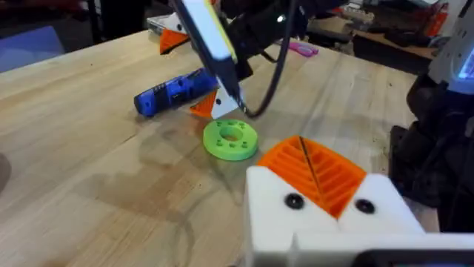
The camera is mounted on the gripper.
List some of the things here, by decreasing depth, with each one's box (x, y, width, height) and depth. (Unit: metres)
1. pink scissors: [276, 41, 42, 17]; 0.841 m
2. green plastic ring: [203, 119, 55, 42]; 0.443 m

